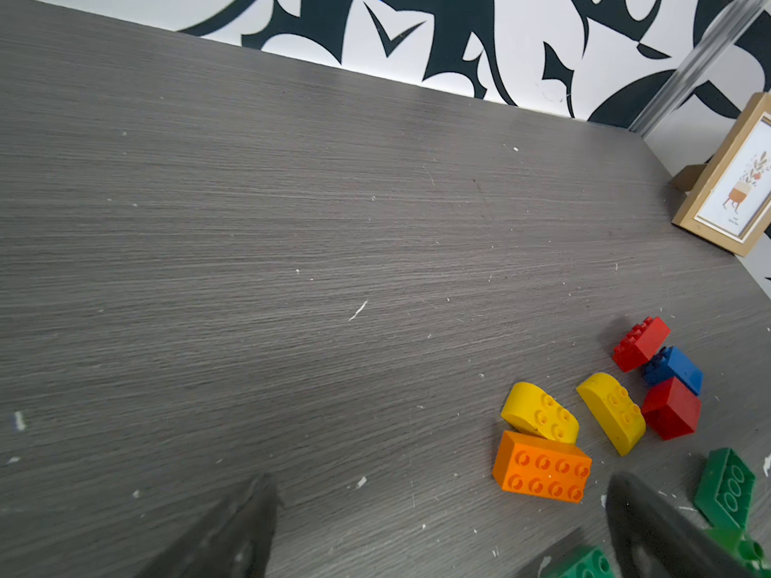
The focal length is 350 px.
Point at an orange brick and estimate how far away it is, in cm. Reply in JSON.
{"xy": [542, 469], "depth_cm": 23.5}
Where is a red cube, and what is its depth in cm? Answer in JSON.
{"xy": [672, 408], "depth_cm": 30.8}
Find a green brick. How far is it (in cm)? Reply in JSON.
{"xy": [724, 490], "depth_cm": 30.0}
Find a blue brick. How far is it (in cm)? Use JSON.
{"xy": [669, 365], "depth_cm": 33.6}
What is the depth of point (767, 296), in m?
0.568
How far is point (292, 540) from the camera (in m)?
0.192
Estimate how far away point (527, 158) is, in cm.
50.7
